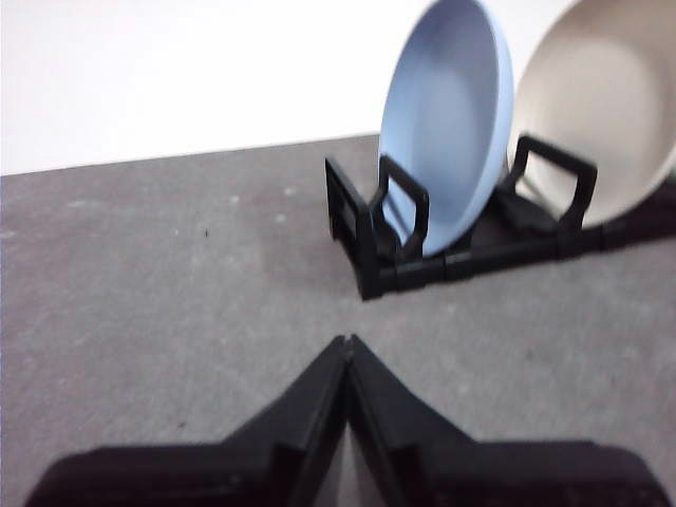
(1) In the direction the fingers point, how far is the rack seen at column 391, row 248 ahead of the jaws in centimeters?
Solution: 27.1 cm along the approach axis.
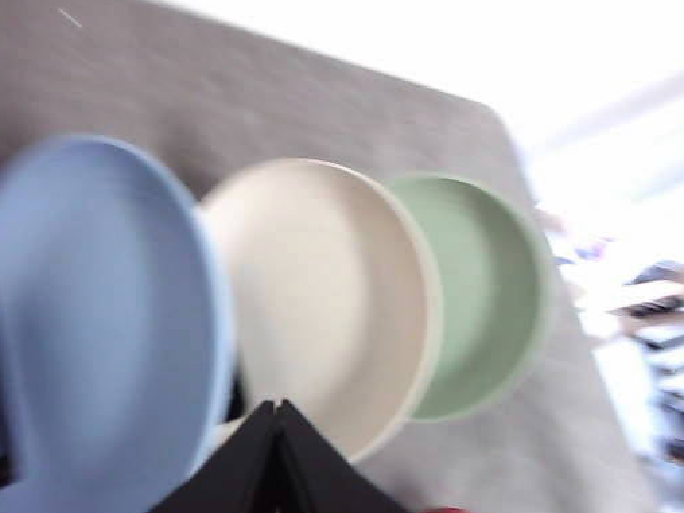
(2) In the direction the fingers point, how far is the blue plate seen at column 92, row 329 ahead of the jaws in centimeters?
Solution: 18.5 cm along the approach axis.
